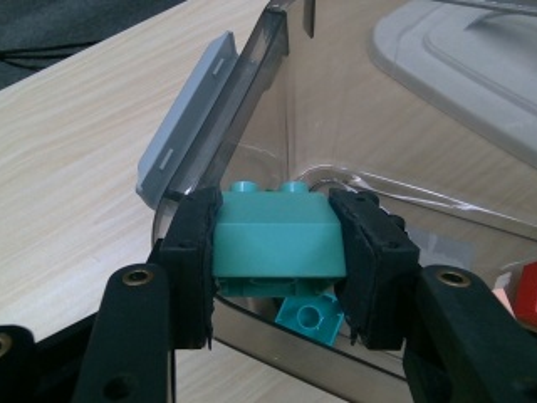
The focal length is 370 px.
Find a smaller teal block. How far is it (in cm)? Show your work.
Position in the image: (309, 314)
Endpoints: (285, 301), (340, 325)
Size in pixels = √((340 - 285)² + (325 - 301)²) = 60 px
Actual size ≈ 3.2 cm
Distance = focal length · actual size / size in pixels = 370 · 3.2 / 60 = 19.7 cm
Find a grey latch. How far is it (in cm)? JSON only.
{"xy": [180, 125], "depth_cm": 15.2}
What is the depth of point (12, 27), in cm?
137.7
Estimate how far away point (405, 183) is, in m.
0.254
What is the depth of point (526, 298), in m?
0.200
